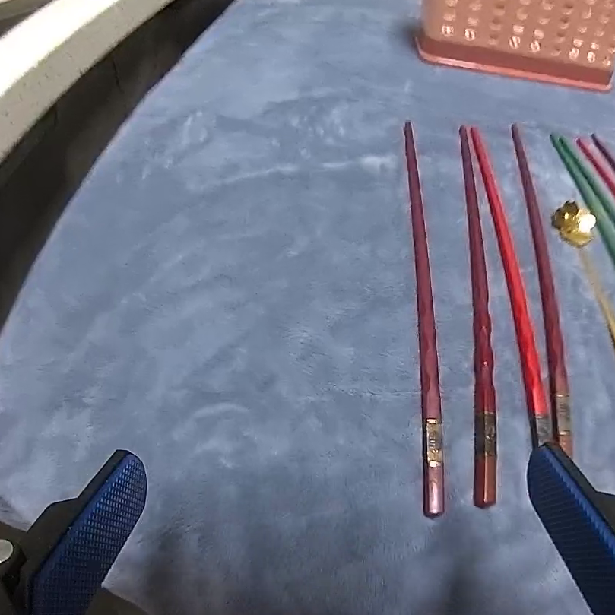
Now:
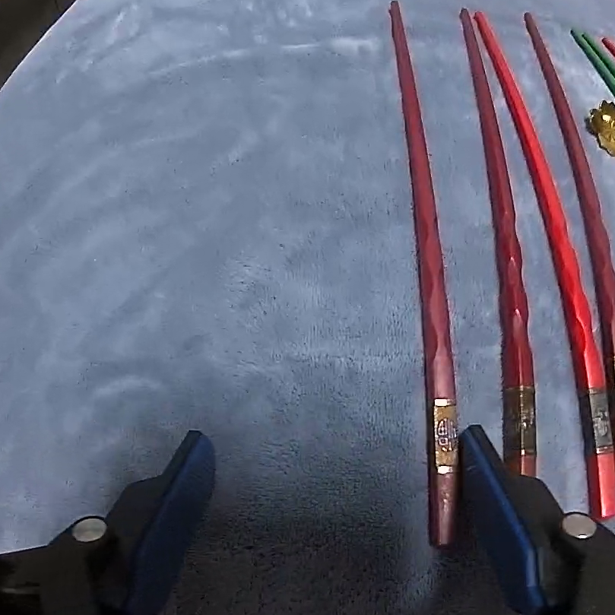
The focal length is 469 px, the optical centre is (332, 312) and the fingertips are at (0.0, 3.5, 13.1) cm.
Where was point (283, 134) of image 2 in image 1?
[327, 239]
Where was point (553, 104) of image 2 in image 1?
[527, 206]
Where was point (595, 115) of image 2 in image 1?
[559, 213]
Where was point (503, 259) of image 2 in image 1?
[478, 327]
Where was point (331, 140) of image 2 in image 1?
[361, 243]
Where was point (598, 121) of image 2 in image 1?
[561, 218]
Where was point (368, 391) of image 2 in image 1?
[384, 414]
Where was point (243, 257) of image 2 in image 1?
[301, 325]
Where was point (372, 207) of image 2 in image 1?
[388, 292]
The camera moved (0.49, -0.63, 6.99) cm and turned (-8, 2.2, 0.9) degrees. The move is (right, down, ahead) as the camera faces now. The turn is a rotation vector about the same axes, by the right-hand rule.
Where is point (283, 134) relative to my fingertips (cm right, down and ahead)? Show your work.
Same point in image 1: (327, 239)
Lens distortion: too large to triangulate
Depth by eye ≈ 16.4 cm
Right of the camera ≈ -1.8 cm
Down from the camera ≈ -6.6 cm
From the fingertips = (right, down, depth) − fingertips = (-1.8, -6.6, 16.4) − (0.0, 3.5, 13.1) = (-1.8, -10.1, 3.3) cm
If I closed now, would that point be between the fingertips? no
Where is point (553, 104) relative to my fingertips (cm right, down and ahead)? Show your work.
Same point in image 1: (527, 206)
Lens distortion: too large to triangulate
Depth by eye ≈ 17.9 cm
Right of the camera ≈ 9.9 cm
Down from the camera ≈ -9.4 cm
From the fingertips = (right, down, depth) − fingertips = (9.9, -9.4, 17.9) − (0.0, 3.5, 13.1) = (9.9, -12.9, 4.8) cm
If I closed now, would that point be between the fingertips? no
